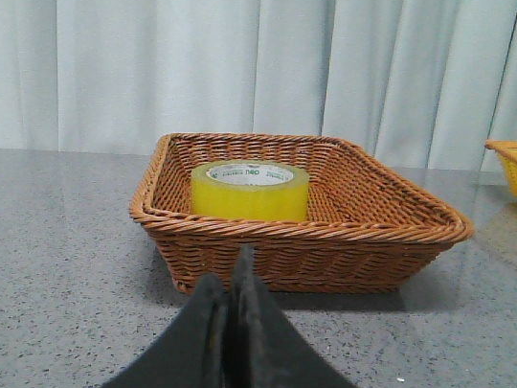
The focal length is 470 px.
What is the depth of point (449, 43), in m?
0.76
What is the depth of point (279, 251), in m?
0.31
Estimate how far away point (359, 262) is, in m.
0.32
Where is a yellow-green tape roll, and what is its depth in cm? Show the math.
Location: (236, 189)
Opposite edges: (192, 186), (307, 192)
Apparent size = √((307 − 192)² + (192 − 186)²) = 115 px
Actual size ≈ 10.3 cm
Depth = focal length × actual size ÷ apparent size = 470 × 10.3 ÷ 115 = 42.1 cm
